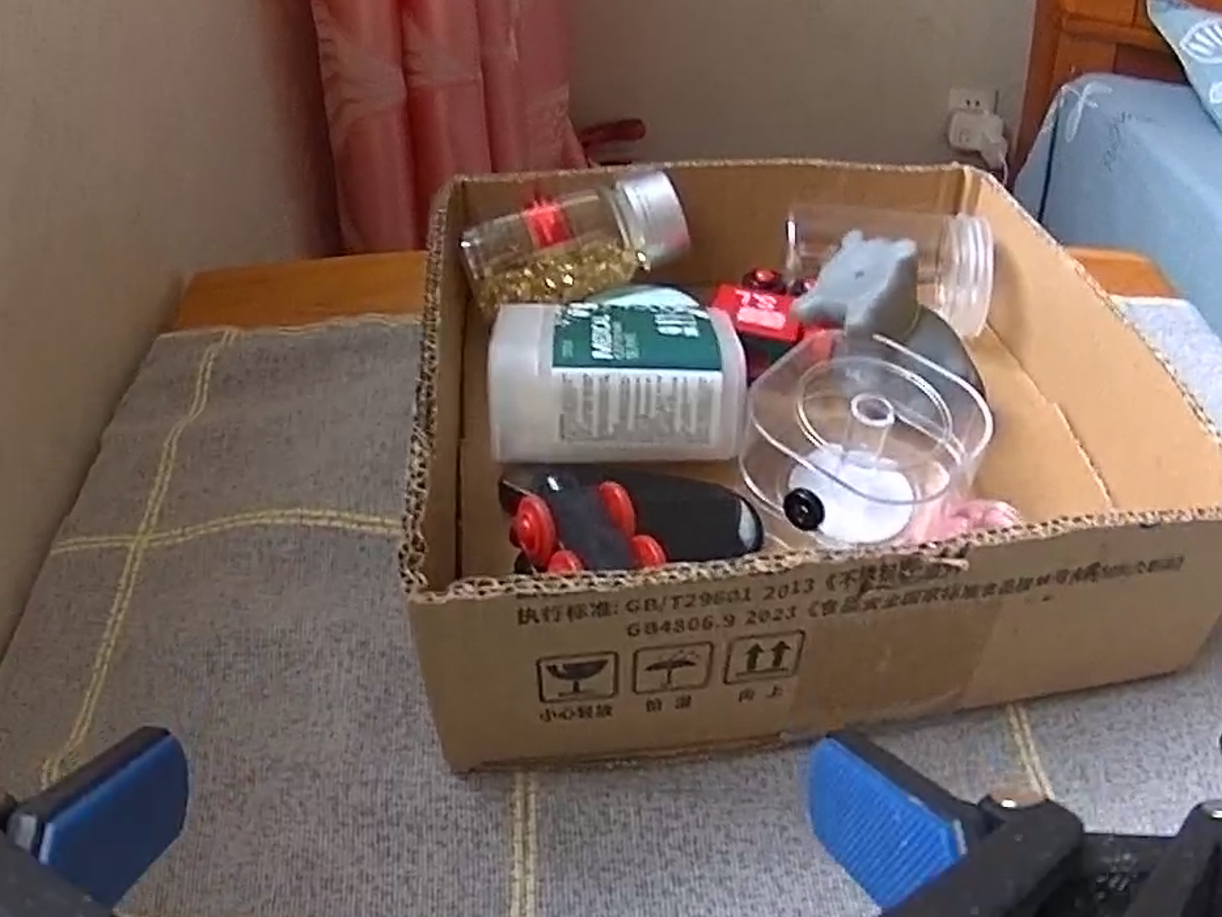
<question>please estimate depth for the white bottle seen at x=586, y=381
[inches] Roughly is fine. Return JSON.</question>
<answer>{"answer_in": 12}</answer>
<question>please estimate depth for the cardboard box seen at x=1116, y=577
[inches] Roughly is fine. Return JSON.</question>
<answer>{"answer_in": 9}</answer>
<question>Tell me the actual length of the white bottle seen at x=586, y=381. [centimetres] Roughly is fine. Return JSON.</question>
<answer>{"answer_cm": 8}</answer>
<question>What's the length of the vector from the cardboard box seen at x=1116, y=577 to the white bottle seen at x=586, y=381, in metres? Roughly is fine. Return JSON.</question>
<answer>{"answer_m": 0.17}</answer>
